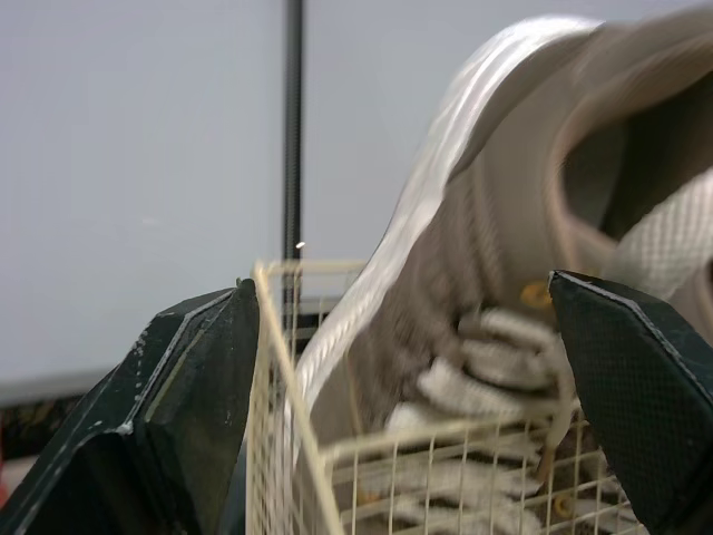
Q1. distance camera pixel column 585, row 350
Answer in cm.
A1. 8.6 centimeters

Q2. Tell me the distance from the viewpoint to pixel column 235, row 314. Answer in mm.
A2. 87 millimeters

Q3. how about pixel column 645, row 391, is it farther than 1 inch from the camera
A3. yes

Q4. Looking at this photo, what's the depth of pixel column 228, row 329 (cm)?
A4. 8.3 centimeters

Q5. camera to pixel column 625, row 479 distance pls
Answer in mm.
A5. 75 millimeters

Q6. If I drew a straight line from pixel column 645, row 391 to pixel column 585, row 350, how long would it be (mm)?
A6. 17 millimeters

